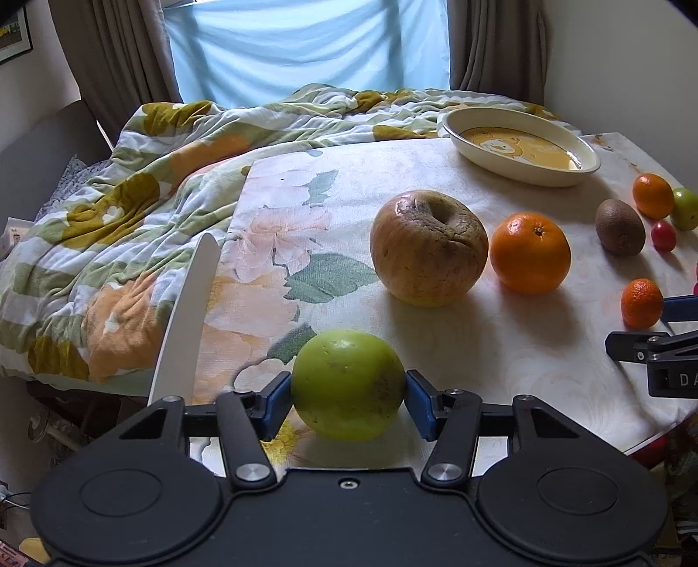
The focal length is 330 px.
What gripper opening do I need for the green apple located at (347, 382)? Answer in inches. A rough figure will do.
2
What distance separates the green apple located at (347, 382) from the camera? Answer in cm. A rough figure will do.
12
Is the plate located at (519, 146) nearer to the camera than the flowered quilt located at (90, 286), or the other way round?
plate
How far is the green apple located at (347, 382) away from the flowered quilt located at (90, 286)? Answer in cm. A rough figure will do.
71
